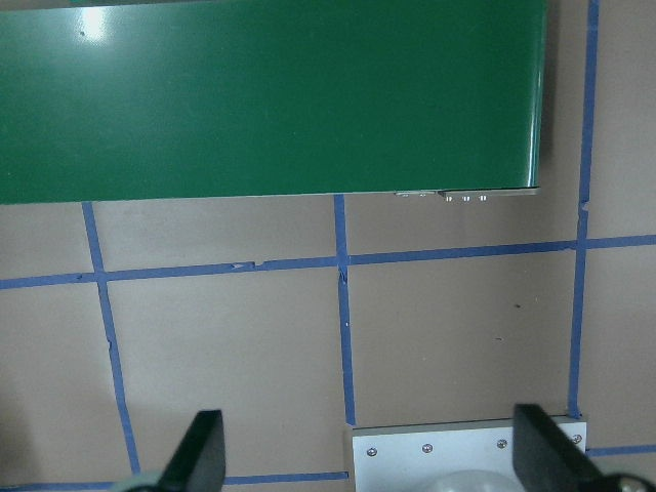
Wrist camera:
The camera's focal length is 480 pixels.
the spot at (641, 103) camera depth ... 43.9 cm.
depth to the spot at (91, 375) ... 51.2 cm.
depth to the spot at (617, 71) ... 43.3 cm.
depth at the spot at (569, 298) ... 48.6 cm.
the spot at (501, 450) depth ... 51.8 cm.
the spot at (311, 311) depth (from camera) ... 49.1 cm.
